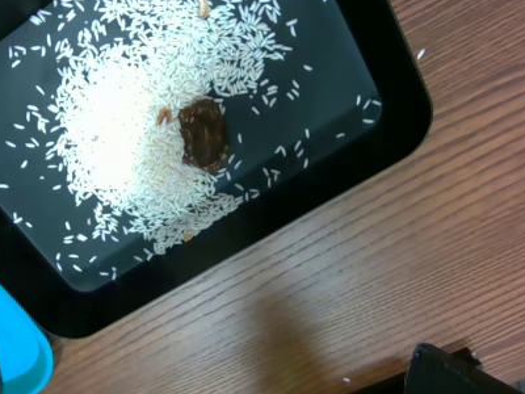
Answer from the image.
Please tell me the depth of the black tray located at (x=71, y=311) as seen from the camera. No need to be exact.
The black tray located at (x=71, y=311) sits about 12 inches away.

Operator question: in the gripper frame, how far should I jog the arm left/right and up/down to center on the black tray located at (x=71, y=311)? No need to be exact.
The in-plane displacement from the gripper axis to the black tray located at (x=71, y=311) amounts to 4 inches left and 5 inches down.

